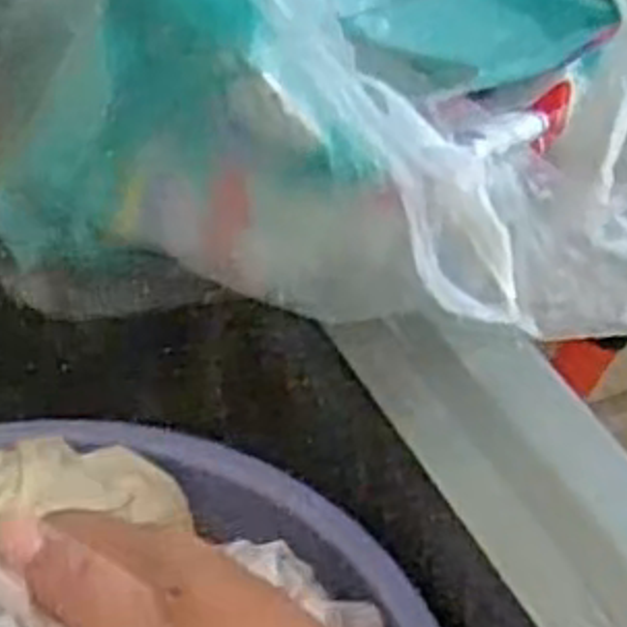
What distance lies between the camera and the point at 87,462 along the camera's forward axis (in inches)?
22.34

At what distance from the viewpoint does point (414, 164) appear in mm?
490

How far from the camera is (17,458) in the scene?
0.549 metres

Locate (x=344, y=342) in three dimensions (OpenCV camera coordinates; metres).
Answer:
(0.013, 0.012, 0.549)

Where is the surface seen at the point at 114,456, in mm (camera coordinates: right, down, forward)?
(-89, 64, 577)

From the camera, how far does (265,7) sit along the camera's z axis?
436 millimetres

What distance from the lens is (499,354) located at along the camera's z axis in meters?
0.530

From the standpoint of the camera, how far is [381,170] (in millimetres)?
480

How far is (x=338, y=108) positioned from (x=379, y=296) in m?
0.083

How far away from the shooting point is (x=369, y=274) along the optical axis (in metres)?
0.511

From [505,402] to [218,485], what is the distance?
137 mm

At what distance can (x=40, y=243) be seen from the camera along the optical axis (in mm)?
556

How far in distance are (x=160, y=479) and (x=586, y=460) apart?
188 millimetres

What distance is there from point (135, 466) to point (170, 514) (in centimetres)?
3.2

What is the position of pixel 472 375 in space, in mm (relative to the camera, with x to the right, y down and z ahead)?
(64, 25, 526)

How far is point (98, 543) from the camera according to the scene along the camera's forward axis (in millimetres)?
361
